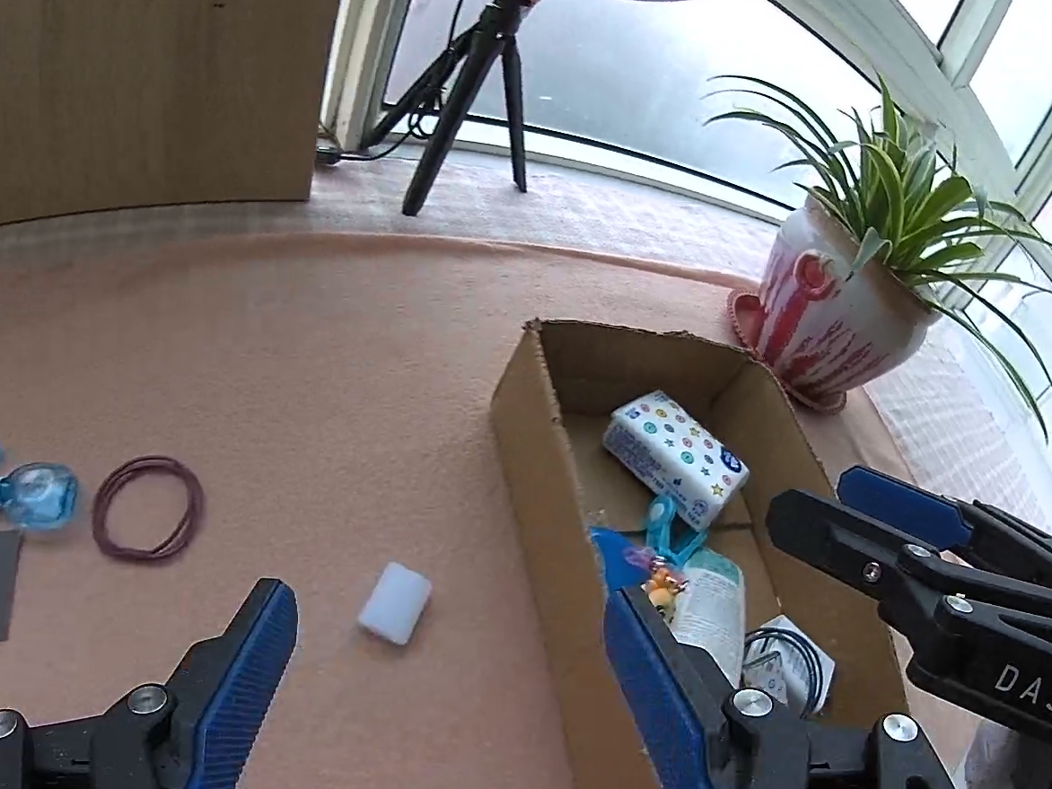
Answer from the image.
> If the white cap at pixel (x=395, y=606) tows the blue bottle at pixel (x=40, y=494) behind it, which way is the pair heading in the image, right or left?
Right
> Which way, rightward or leftward in the camera's view, must the blue bottle at pixel (x=40, y=494) be slid to knock into the white cap at pixel (x=395, y=606)?
Rightward
